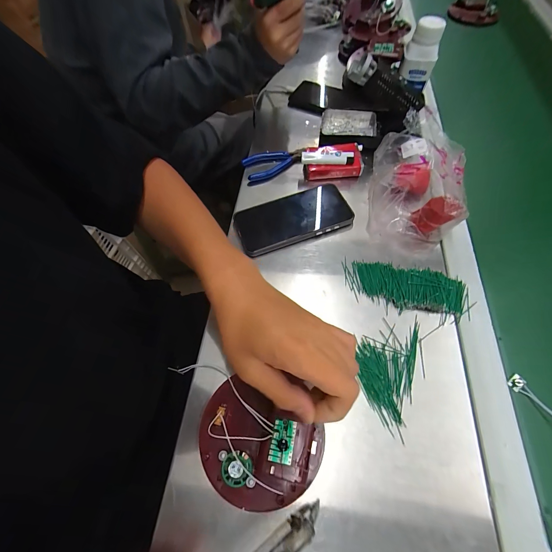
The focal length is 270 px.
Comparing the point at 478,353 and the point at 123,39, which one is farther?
the point at 123,39

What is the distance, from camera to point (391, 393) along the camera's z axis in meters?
0.287

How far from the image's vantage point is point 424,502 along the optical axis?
0.246 metres

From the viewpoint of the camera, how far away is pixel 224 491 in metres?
0.248

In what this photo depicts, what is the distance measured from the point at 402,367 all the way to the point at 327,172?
0.988 ft

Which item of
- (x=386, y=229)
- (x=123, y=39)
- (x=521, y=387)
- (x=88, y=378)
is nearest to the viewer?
(x=521, y=387)

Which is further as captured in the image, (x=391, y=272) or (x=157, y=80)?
(x=157, y=80)

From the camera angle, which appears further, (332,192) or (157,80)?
(157,80)

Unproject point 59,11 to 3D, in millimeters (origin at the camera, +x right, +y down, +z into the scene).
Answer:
(-374, -457, 467)

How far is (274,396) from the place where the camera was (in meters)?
0.221

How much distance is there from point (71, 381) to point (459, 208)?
0.503 meters

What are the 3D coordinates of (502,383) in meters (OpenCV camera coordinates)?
(0.244, 0.116, 0.291)

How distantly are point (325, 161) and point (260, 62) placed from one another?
9.16 inches

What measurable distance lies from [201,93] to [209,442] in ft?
1.747

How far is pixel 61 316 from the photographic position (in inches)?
12.19

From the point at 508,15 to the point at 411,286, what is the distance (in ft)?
2.735

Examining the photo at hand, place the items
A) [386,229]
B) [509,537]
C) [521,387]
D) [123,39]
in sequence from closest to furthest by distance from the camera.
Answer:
[509,537] < [521,387] < [386,229] < [123,39]

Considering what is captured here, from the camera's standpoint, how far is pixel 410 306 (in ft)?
1.080

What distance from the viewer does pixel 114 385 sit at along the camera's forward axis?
0.325 m

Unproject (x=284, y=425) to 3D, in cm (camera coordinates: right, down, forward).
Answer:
(0.8, 14.2, 25.6)

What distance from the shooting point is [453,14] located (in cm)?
65.2

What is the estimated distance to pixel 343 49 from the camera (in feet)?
1.980

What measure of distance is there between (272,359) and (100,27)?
62.8cm
